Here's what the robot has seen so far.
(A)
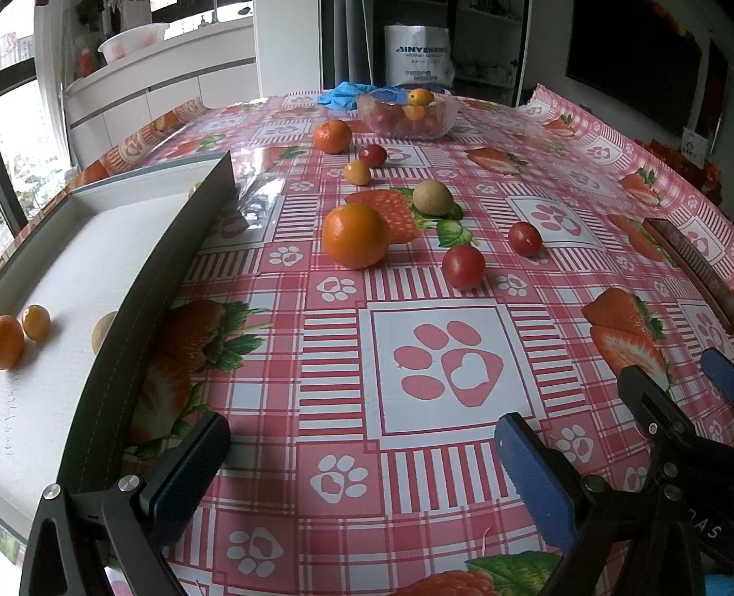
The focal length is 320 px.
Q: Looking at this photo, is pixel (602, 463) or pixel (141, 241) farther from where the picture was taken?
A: pixel (141, 241)
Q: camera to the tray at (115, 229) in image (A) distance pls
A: 217 mm
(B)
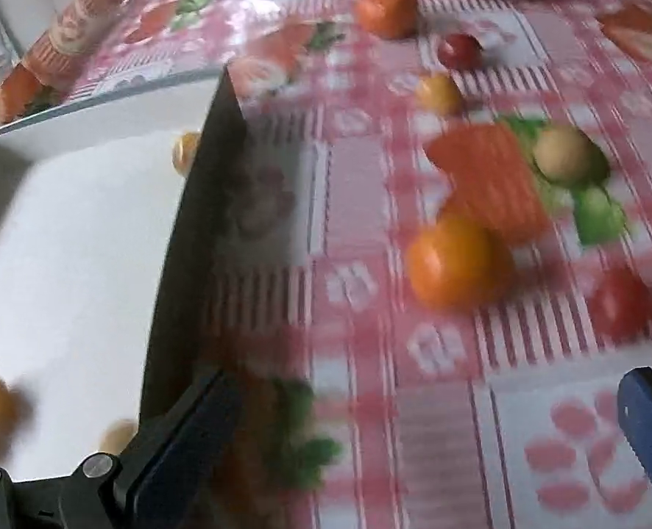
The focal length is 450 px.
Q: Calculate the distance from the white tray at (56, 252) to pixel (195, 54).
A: 178 mm
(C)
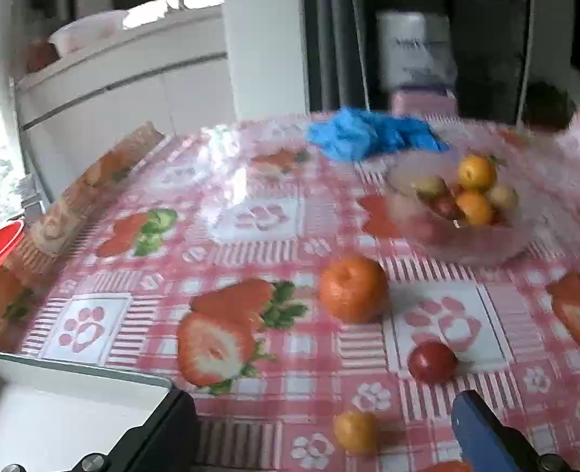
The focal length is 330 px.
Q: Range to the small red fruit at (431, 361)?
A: 144 mm
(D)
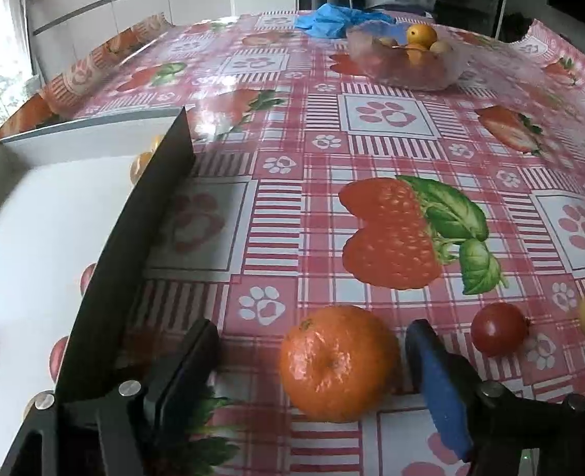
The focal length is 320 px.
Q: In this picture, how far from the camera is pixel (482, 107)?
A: 255 mm
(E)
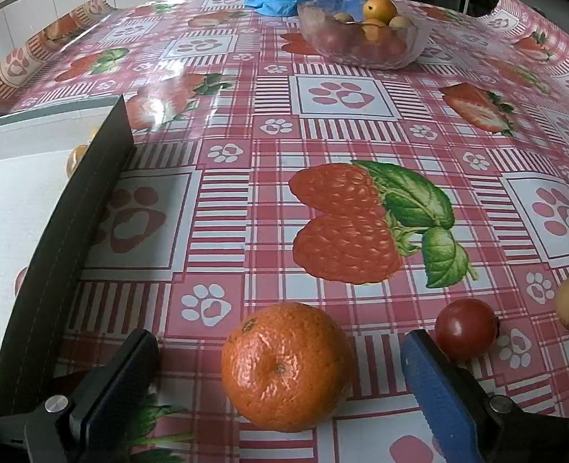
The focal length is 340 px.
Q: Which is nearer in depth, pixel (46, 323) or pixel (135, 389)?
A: pixel (135, 389)
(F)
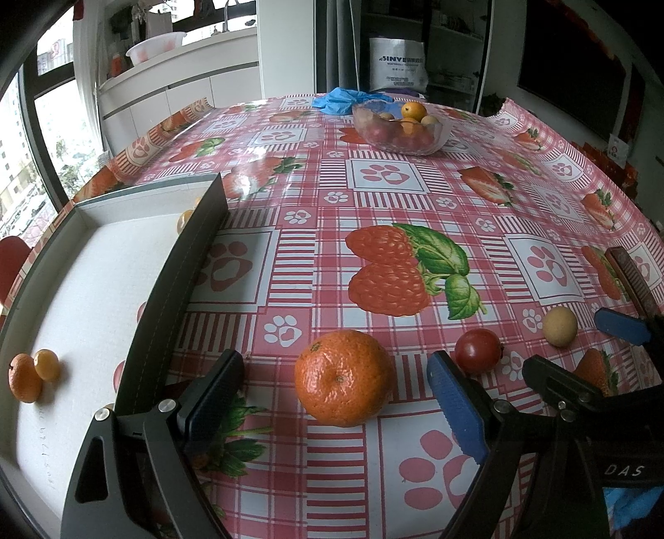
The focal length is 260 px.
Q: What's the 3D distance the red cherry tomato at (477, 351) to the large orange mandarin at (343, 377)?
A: 65 mm
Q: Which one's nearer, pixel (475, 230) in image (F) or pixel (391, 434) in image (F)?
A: pixel (391, 434) in image (F)
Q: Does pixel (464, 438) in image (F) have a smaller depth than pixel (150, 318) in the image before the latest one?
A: yes
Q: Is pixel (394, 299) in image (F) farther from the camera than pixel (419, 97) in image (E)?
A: no
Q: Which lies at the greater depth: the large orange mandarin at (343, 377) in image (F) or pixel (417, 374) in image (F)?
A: pixel (417, 374) in image (F)
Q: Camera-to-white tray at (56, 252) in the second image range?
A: 223 mm
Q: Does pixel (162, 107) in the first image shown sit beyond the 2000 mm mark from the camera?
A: no
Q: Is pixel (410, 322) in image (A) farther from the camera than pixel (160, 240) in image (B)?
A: no
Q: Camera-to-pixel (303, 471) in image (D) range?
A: 90 mm
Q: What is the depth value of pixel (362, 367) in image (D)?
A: 87 mm
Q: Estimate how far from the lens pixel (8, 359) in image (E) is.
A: 79 mm
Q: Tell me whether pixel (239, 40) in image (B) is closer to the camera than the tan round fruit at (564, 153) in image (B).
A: no
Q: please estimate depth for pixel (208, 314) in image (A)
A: 152 mm
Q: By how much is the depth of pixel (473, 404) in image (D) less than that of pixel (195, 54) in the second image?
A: 246 mm
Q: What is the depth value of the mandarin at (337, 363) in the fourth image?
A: 89 mm
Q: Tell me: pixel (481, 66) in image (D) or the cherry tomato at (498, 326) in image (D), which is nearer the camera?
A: the cherry tomato at (498, 326) in image (D)
